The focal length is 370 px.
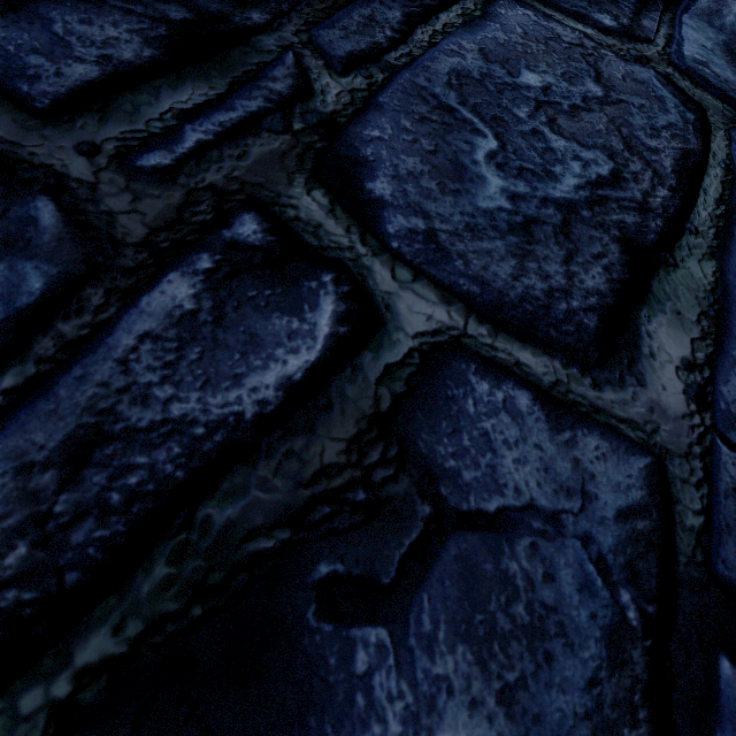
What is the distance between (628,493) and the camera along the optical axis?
52 cm

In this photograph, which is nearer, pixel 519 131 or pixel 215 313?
pixel 215 313

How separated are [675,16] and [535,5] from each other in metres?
0.83

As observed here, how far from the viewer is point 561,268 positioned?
0.69 metres

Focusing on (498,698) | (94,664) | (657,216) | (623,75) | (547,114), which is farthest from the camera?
(623,75)

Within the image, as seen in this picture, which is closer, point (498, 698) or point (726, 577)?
point (498, 698)

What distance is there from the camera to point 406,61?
2.83ft

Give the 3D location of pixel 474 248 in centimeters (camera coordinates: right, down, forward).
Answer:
(19, -21, 66)

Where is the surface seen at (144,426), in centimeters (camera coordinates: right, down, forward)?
(-25, 6, 41)

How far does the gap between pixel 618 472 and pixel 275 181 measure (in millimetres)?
695

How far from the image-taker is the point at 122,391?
42 cm

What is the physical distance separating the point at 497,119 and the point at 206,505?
98 cm

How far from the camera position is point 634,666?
43 cm

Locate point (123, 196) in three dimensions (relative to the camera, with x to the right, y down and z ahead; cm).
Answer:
(-35, -25, 53)

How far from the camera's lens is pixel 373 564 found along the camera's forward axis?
0.41m

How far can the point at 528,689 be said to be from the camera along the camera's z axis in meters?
0.39

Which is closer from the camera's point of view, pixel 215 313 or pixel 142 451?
pixel 142 451

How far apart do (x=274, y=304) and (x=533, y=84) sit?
978 millimetres

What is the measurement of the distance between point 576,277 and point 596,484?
382mm

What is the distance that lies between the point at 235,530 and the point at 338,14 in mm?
1130

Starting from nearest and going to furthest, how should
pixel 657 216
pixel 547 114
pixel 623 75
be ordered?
pixel 657 216
pixel 547 114
pixel 623 75

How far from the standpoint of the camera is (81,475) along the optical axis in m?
0.38

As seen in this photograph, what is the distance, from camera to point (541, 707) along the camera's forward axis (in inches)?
15.3
